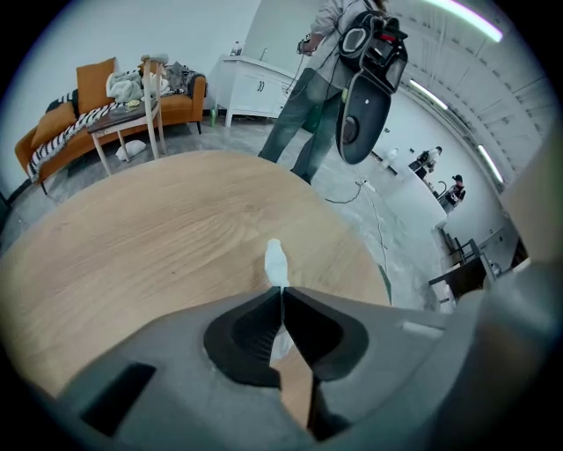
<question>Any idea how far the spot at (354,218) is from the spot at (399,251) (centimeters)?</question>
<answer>~68.7 centimeters</answer>
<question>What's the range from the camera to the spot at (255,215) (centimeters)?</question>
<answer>Roughly 18.3 centimeters.</answer>
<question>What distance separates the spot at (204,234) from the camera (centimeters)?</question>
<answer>I'd estimate 14.3 centimeters.</answer>
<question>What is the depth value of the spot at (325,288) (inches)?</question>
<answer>6.1 inches from the camera.</answer>
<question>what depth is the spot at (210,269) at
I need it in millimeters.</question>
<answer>Its depth is about 125 millimeters.</answer>
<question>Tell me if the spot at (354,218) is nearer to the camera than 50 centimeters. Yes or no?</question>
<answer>No.</answer>
